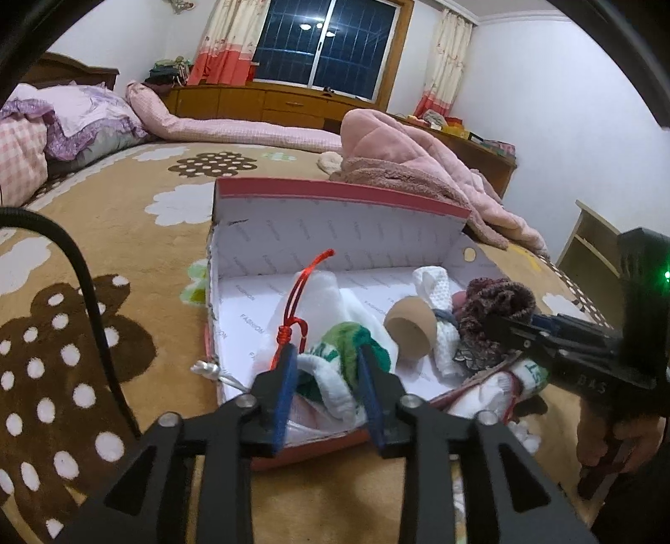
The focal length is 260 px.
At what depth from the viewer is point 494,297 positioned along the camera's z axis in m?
0.158

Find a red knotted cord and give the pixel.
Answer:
(293, 318)

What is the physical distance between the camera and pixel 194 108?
5.302 feet

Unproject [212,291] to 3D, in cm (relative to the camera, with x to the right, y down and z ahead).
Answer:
(-6.8, 1.0, 13.2)

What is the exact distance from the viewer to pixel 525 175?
57.98 inches

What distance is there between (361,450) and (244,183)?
19.3cm

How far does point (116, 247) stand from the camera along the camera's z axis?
0.221 m

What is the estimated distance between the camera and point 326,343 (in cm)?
11.3

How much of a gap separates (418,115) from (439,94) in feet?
1.299

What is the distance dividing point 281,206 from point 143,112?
103.8 centimetres

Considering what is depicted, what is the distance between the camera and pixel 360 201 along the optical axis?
224mm

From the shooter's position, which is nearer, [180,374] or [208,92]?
[180,374]

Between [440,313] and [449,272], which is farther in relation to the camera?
[449,272]

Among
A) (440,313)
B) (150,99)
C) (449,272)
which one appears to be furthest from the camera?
(150,99)

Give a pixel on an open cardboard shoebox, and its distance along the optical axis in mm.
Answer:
(335,226), 230 mm

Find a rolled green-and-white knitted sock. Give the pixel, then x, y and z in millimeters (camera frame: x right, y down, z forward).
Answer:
[344,356], at (4, 36, 106)

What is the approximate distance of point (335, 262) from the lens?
10.10 inches

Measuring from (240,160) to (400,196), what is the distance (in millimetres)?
516

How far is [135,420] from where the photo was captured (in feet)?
0.314

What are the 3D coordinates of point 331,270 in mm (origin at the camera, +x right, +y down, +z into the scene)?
(-4, -1, 260)

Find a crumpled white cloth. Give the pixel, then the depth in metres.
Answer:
(318, 293), 0.148 metres
